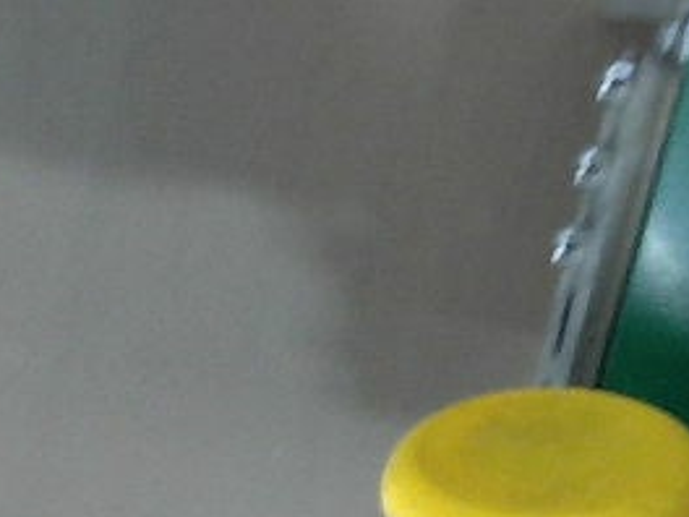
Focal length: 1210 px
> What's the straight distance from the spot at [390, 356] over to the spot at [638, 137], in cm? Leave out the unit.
9.9
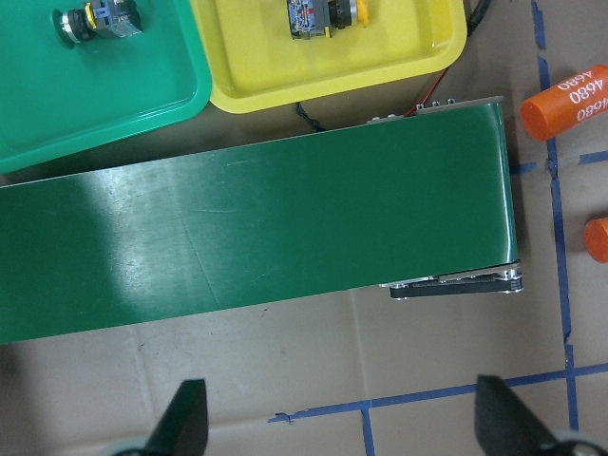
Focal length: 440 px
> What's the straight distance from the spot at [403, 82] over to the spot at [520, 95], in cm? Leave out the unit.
12.4
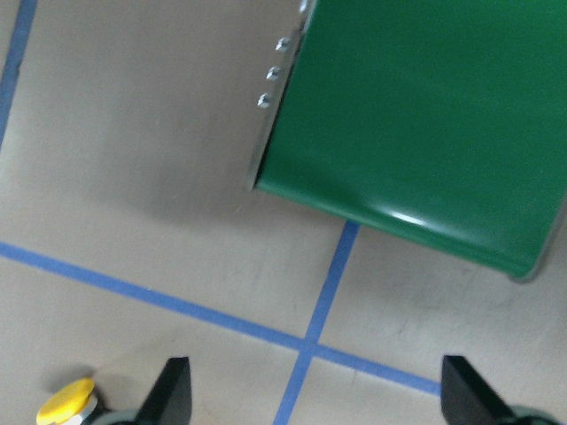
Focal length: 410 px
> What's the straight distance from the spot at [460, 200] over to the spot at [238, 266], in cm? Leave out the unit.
14.7
